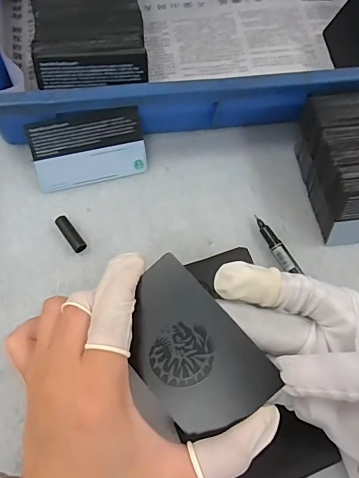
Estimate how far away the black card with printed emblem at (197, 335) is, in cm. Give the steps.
Edge pixels: (142, 274), (261, 407)
Real size ≈ 8.9 cm
Apparent size = √((261 − 142)² + (407 − 274)²) = 178 px
Focal length ≈ 410 px
Distance = focal length × real size / apparent size = 410 × 8.9 / 178 = 20.5 cm
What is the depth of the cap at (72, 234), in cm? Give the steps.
Edge pixels: (58, 216), (83, 252)
Real size ≈ 3.3 cm
Apparent size = √((83 − 58)² + (252 − 216)²) = 44 px
Distance = focal length × real size / apparent size = 410 × 3.3 / 44 = 30.8 cm
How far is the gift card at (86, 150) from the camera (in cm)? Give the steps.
Edge pixels: (32, 159), (142, 135)
Real size ≈ 8.8 cm
Apparent size = √((142 − 32)² + (159 − 135)²) = 113 px
Distance = focal length × real size / apparent size = 410 × 8.8 / 113 = 31.9 cm
